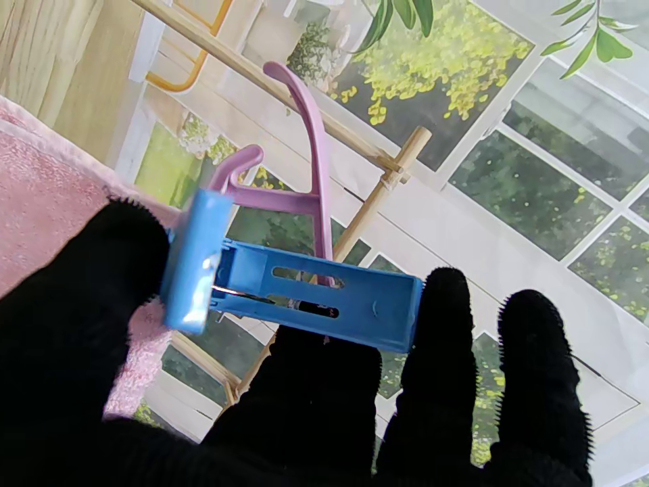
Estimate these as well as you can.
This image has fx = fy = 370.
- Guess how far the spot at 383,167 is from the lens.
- 35.4 cm.
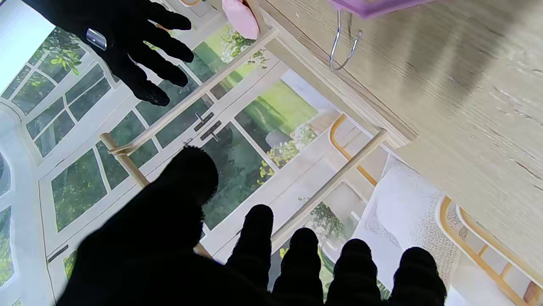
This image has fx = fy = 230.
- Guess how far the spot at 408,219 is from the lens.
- 46.6 cm.
